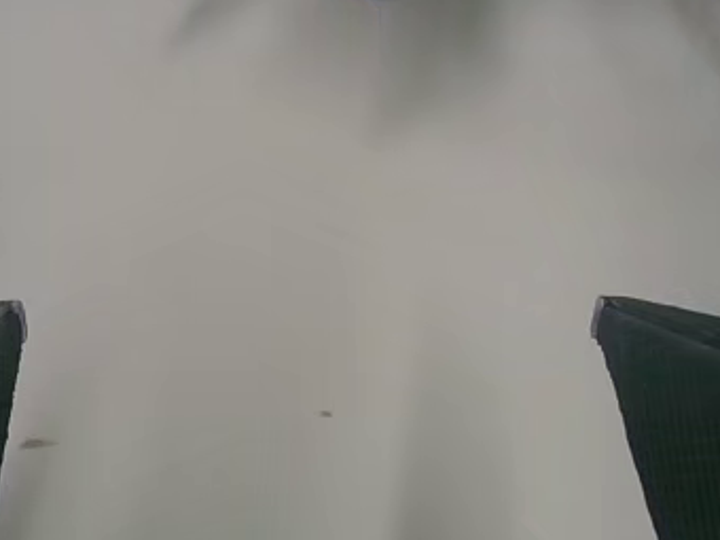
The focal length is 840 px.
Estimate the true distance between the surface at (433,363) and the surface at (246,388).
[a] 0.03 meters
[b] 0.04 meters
[b]
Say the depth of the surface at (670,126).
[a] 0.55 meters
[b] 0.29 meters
[b]
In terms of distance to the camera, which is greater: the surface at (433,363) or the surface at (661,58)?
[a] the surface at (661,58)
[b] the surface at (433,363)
[a]
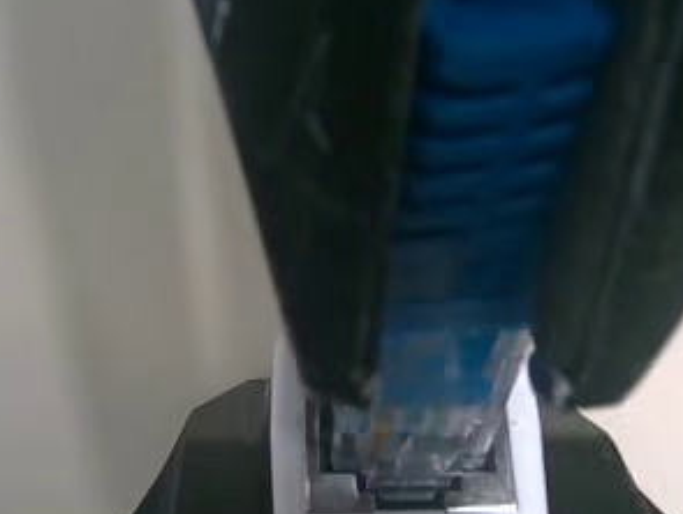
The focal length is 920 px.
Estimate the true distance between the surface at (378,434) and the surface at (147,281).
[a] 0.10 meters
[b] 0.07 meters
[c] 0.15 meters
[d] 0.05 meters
[d]
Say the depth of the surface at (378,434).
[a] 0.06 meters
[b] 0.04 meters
[a]
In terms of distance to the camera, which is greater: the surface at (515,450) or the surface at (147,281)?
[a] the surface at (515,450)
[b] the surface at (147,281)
[b]
